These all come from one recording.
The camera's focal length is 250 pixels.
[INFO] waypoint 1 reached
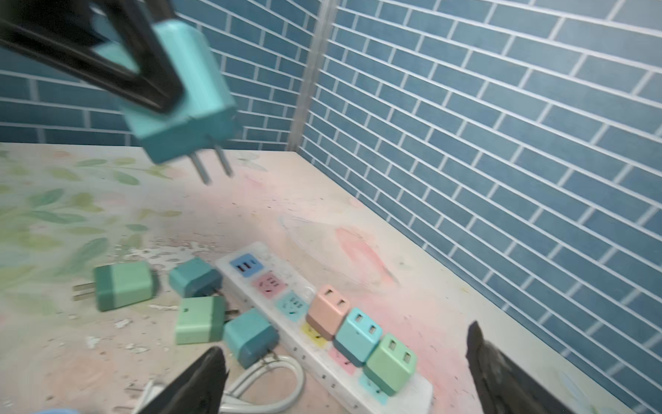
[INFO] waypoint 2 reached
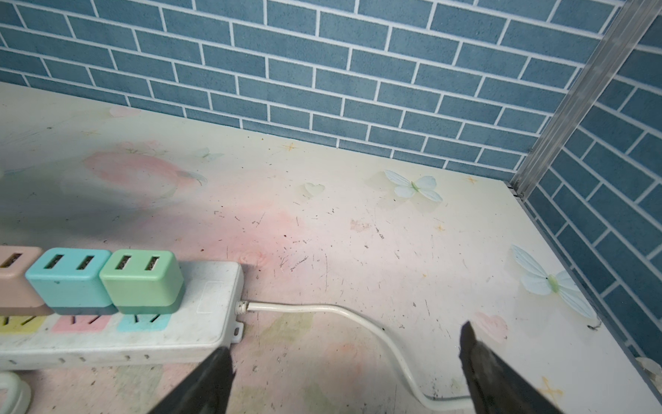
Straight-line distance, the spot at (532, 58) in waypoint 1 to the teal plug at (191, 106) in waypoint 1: 0.626 m.
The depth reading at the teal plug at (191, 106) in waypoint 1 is 0.110 m.
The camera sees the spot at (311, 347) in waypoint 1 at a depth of 0.282 m.
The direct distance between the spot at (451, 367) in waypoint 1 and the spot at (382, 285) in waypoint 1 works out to 0.158 m.
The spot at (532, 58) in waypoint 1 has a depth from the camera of 0.474 m.
